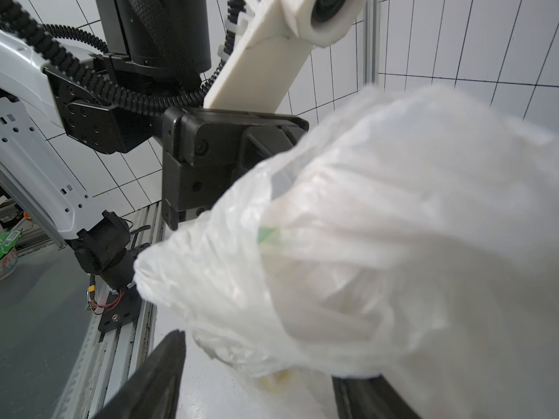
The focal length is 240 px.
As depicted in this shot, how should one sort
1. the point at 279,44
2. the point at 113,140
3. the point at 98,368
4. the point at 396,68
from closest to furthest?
1. the point at 279,44
2. the point at 113,140
3. the point at 98,368
4. the point at 396,68

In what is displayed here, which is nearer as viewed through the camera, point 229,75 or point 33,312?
point 229,75

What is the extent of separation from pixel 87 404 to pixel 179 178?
0.387 m

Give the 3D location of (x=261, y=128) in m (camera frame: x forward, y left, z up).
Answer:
(0.116, 0.010, 0.038)

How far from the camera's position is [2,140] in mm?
261

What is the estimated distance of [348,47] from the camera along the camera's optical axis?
27.34 inches

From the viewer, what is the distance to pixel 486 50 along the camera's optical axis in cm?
47.6

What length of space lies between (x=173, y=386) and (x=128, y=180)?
0.706 meters

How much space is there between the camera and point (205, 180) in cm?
11.9

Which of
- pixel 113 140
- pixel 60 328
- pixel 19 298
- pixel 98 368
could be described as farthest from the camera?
pixel 19 298

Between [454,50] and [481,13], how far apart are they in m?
0.064

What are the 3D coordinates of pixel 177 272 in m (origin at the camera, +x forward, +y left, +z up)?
(0.065, 0.030, -0.017)

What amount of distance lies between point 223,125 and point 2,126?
1.195 feet

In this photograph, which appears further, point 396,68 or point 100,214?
point 396,68

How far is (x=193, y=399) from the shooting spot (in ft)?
0.917

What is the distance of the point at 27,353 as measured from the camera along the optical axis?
1.206 feet

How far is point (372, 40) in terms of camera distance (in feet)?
2.247

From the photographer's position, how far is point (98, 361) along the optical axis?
337mm

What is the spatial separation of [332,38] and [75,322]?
0.570 m

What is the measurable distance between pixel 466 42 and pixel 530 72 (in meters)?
0.125

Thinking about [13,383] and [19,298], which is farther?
[19,298]

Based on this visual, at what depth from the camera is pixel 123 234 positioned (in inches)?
15.39

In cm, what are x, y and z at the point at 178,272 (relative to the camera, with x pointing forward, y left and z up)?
(6.4, 2.9, -1.7)
